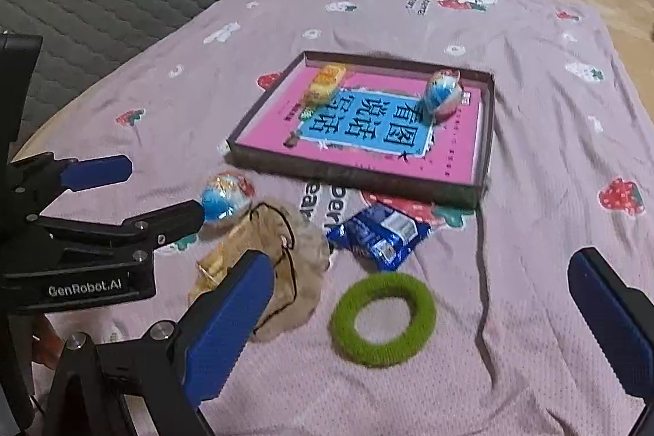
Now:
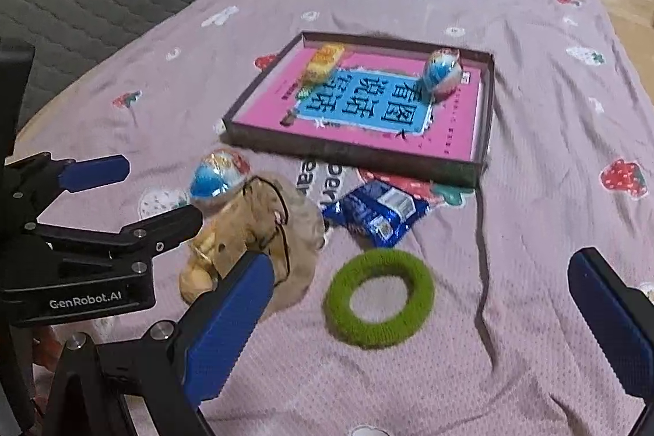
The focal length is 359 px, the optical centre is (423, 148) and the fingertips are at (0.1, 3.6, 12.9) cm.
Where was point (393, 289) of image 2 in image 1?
[397, 310]
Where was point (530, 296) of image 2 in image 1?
[529, 316]
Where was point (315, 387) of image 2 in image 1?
[322, 404]
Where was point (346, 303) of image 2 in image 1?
[351, 325]
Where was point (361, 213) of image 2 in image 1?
[365, 237]
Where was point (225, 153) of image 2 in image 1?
[231, 176]
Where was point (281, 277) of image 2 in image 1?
[289, 300]
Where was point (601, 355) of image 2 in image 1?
[599, 362]
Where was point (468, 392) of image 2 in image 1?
[469, 408]
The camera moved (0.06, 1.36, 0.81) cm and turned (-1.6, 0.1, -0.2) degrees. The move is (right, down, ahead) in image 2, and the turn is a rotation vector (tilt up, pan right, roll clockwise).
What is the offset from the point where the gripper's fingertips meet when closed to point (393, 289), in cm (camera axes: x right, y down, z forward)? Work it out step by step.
In image 1: (397, 310)
Lens distortion: small
With the camera's turn undone = (397, 310) rotated by (1.6, -0.1, 0.2) degrees = (396, 298)
Disparity in y = 298 - 289 = 9 px, too small to triangulate
Depth ≈ 26.4 cm
Right of the camera ≈ -2.3 cm
Down from the camera ≈ 11.0 cm
From the fingertips = (right, down, depth) - fingertips = (-2.3, 11.0, 26.4) - (0.1, 3.6, 12.9) = (-2.4, 7.4, 13.5) cm
Would the fingertips close on that exact spot? no
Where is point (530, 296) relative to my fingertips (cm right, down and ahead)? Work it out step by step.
In image 1: (529, 316)
Lens distortion: too large to triangulate
Depth ≈ 26.2 cm
Right of the camera ≈ 8.6 cm
Down from the camera ≈ 11.9 cm
From the fingertips = (right, down, depth) - fingertips = (8.6, 11.9, 26.2) - (0.1, 3.6, 12.9) = (8.5, 8.3, 13.3) cm
Would the fingertips close on that exact spot? no
